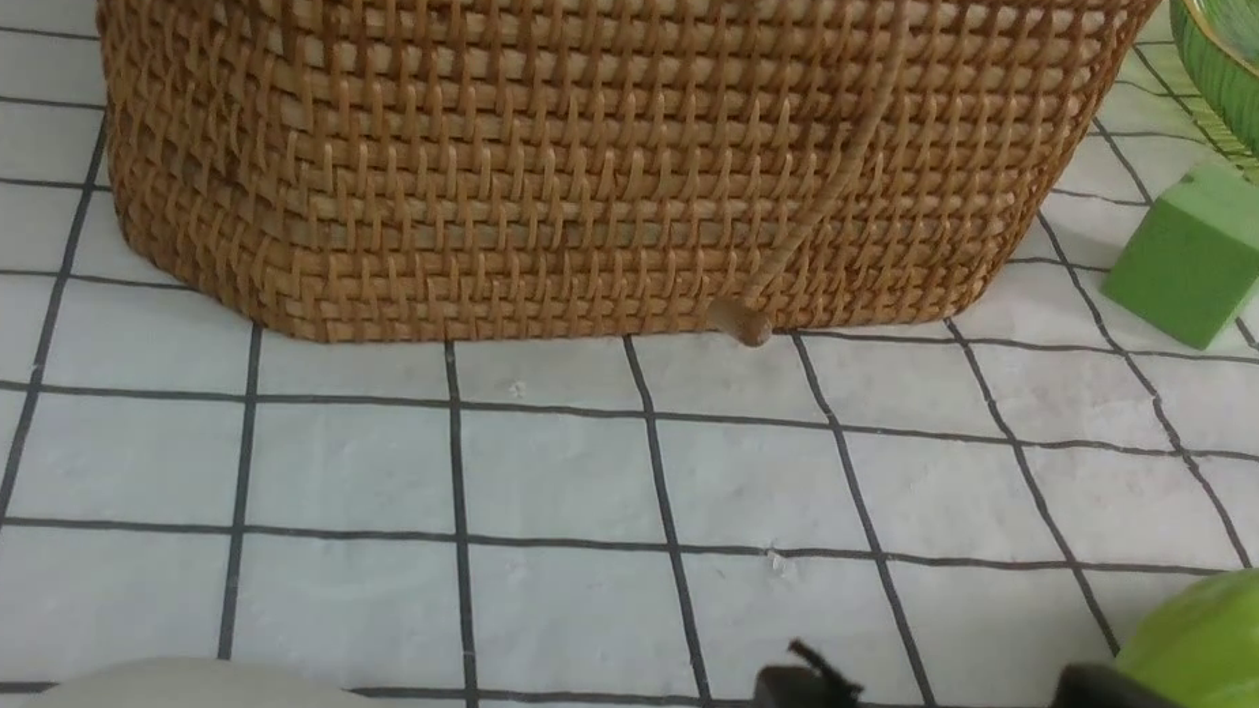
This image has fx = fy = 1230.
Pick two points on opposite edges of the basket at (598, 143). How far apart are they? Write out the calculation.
True size: about 23.8 cm
Edge pixels: (106, 142), (1080, 142)
Size in pixels = 1080 - 106 = 974 px
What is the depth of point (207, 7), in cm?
24.9
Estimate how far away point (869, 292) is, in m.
0.324
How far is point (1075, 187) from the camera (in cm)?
40.3
